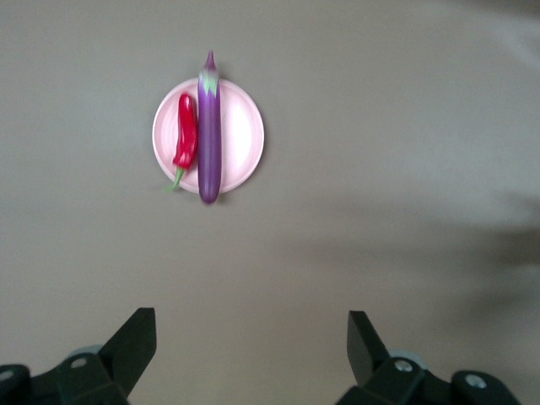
How much is the distance from the spot at (82, 105) to the spot at (371, 310), in millimeters?
Answer: around 677 mm
What depth does the camera see the spot at (506, 113) at, in millimeters?
Answer: around 601 mm
Compute the depth of the spot at (364, 229) in camera coordinates. Report lengths in millimeters.
Answer: around 629 mm
Say the depth of the spot at (82, 105). Report lengths in millimeters.
Answer: around 595 mm
How far does the spot at (39, 314) lie from the point of view of this shot, in millimeters?
Answer: around 649 mm
Can you tell how far the spot at (371, 310) is from the camera, in millimeters?
Answer: around 652 mm
At what distance from the camera does the spot at (290, 255) appear, in millimeters?
Answer: around 635 mm
distance camera the spot at (257, 341)
Report lengths in millimeters.
Answer: around 659 mm
